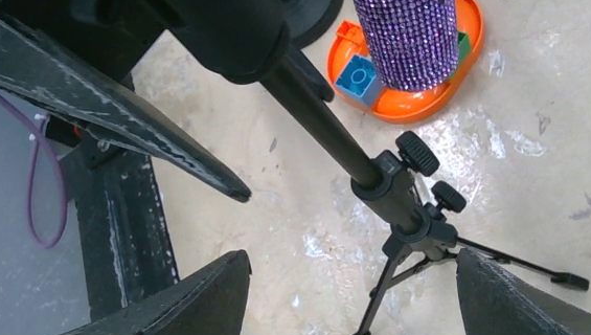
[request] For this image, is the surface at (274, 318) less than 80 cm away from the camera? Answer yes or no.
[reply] Yes
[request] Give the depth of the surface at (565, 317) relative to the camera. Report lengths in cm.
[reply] About 8.3 cm
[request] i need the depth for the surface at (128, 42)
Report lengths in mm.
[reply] About 183 mm
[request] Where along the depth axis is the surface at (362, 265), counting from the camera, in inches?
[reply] About 14.0 in
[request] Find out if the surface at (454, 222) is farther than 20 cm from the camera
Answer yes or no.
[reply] Yes
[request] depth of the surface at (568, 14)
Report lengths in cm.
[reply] About 33.8 cm
